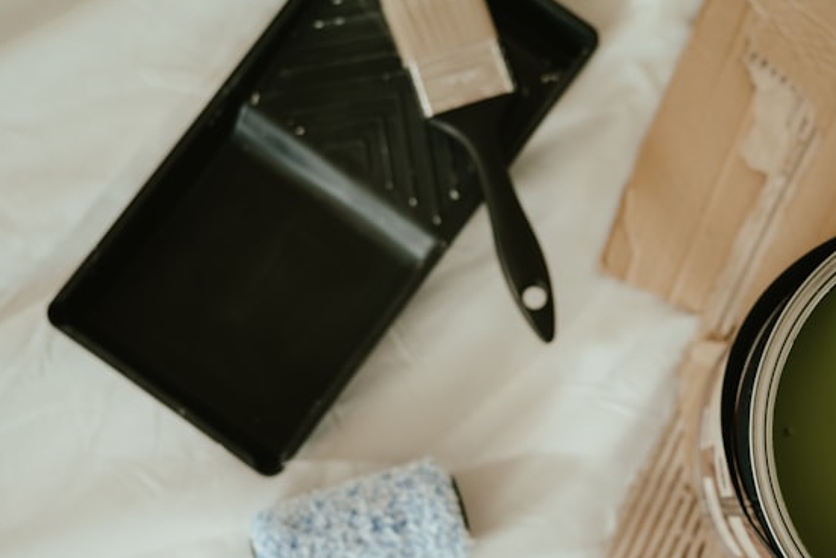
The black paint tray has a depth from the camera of 67.3 cm.
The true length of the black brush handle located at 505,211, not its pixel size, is 12.0 cm.
